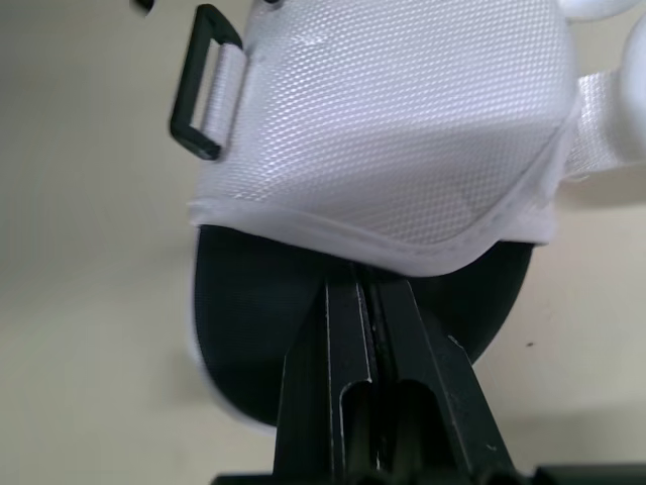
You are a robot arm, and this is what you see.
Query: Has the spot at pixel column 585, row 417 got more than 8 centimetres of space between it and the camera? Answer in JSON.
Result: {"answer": true}
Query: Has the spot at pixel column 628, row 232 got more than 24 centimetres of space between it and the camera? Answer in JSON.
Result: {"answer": false}
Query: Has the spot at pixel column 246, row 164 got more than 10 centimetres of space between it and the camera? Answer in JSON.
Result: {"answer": false}
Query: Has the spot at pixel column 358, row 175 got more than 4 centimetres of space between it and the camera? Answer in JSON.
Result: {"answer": true}
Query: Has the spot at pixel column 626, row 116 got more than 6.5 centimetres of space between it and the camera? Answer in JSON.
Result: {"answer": true}
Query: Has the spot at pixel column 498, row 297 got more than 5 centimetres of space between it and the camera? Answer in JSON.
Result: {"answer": true}
